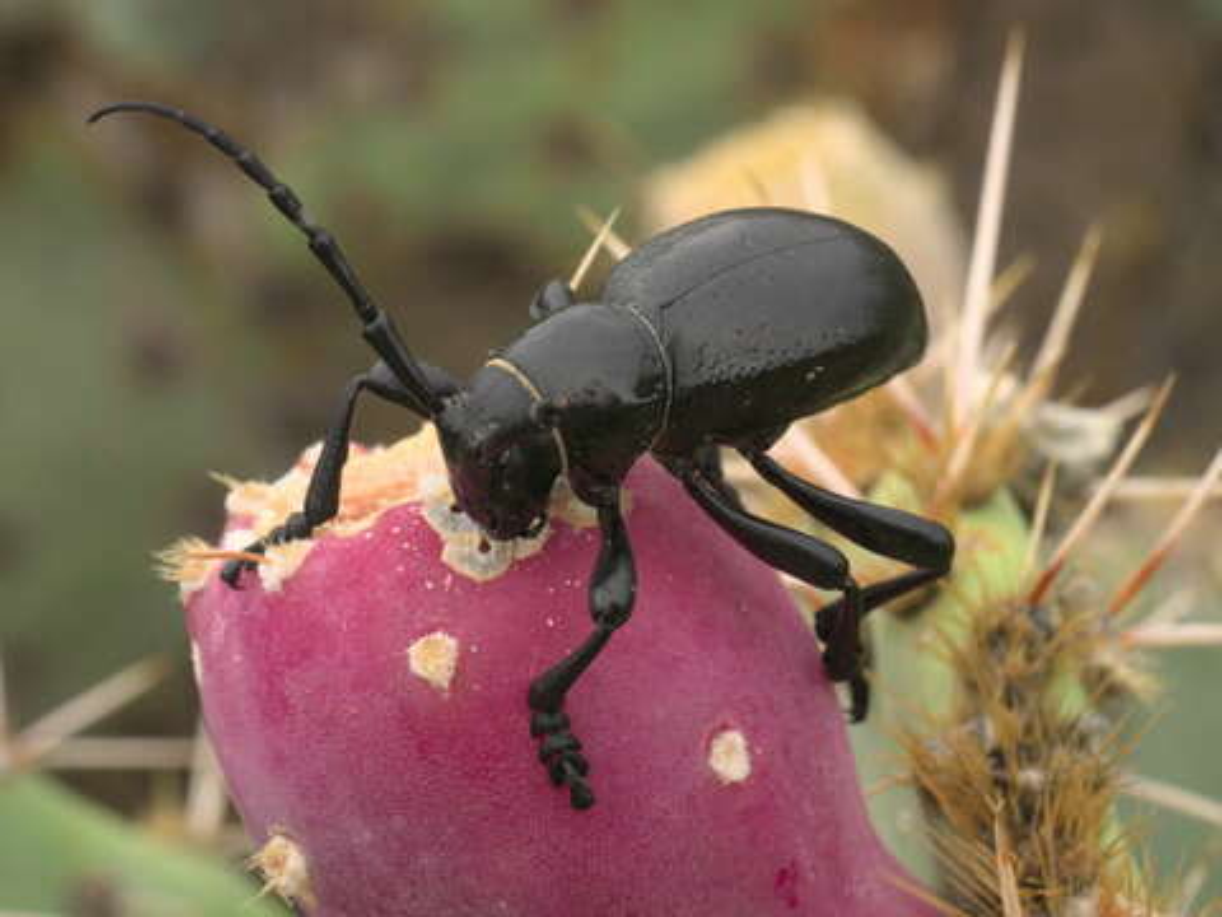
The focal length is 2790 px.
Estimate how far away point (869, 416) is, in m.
0.175
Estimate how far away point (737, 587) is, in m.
0.132
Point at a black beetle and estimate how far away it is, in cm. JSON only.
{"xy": [663, 401], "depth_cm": 14.0}
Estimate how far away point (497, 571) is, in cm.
12.5
